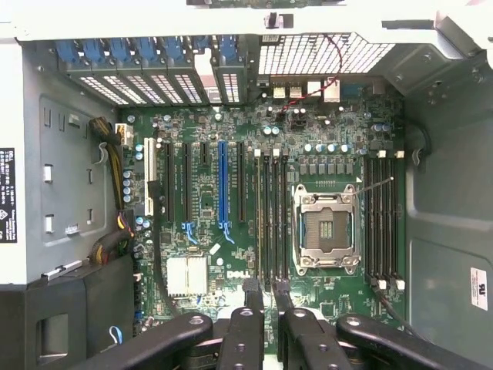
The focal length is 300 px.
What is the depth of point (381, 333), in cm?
9.2
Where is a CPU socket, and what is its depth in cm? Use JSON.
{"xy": [326, 217], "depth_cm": 34.3}
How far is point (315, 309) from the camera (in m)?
0.345
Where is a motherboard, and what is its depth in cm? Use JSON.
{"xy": [276, 190], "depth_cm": 34.5}
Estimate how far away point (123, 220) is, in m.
0.316
